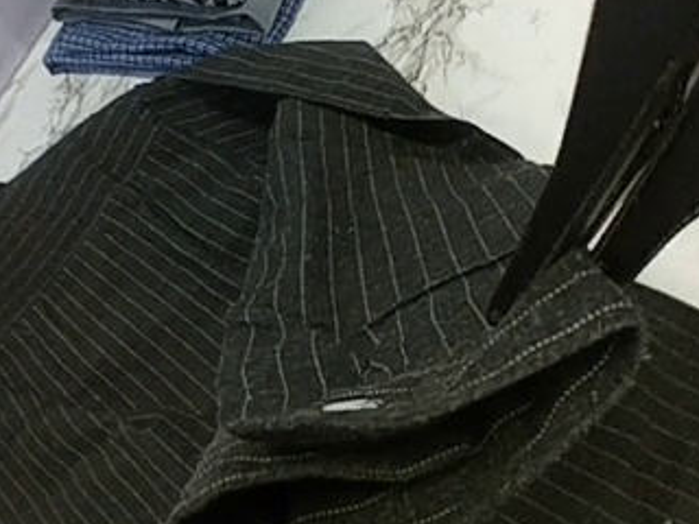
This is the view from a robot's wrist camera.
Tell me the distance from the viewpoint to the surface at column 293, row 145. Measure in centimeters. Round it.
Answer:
40
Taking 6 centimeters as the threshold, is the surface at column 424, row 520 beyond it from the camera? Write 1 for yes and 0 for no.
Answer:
1
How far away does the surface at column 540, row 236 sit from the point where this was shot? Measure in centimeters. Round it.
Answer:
12
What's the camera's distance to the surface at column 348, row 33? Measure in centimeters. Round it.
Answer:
49
